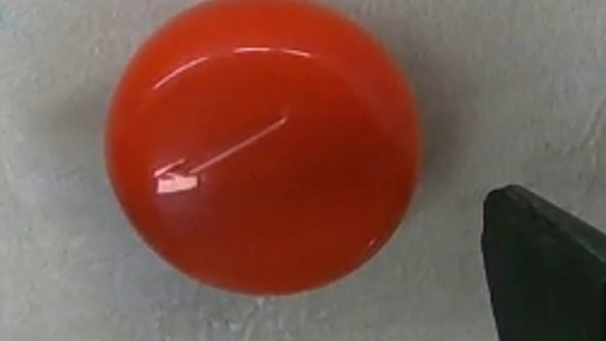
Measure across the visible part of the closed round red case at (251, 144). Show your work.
True size ≈ 4.8 cm
Edge pixels: (107, 144), (422, 144)
Size in pixels = 422 - 107 = 315 px
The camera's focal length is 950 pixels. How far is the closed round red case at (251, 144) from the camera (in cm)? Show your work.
Distance from the camera = focal length * true size / size in pixels = 950 * 4.8 / 315 = 14.5 cm
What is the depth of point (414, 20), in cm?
15.1
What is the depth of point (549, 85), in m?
0.152
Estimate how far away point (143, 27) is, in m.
0.158
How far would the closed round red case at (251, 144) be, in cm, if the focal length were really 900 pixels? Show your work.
Distance from the camera = focal length * true size / size in pixels = 900 * 4.8 / 315 = 13.7 cm
